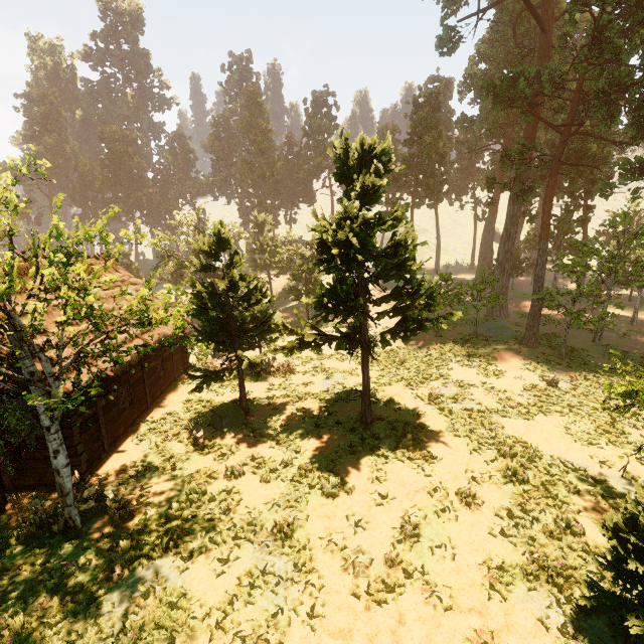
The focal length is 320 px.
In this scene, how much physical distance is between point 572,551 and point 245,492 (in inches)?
374

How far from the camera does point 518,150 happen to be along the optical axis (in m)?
23.6

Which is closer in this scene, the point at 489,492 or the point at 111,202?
the point at 489,492

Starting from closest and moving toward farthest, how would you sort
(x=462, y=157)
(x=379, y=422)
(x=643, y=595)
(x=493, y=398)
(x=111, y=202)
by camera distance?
(x=643, y=595) → (x=379, y=422) → (x=493, y=398) → (x=462, y=157) → (x=111, y=202)

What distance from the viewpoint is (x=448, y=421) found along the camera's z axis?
1386 cm

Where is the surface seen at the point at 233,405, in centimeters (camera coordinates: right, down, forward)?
(-423, 399, 1548)

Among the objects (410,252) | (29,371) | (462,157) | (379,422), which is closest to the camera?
(29,371)

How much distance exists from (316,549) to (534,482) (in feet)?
24.0

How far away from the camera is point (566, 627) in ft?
21.9

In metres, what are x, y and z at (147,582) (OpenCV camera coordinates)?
(-4.44, 6.61, 8.19)

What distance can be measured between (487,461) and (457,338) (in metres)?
15.8

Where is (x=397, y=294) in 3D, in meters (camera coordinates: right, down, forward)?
(3.03, -1.10, 12.83)

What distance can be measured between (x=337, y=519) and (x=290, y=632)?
9.93 feet

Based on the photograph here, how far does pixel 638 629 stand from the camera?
5.66 meters

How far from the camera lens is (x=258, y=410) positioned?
15.9 metres

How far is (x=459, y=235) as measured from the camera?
75.1m

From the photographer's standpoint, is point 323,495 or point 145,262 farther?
point 145,262

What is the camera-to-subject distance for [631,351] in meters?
23.0

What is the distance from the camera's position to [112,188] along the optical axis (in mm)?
59906

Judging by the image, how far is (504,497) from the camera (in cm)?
1010

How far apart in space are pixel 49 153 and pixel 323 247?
7231 centimetres

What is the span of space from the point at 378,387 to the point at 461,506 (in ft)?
26.0

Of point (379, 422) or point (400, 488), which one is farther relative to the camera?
point (379, 422)
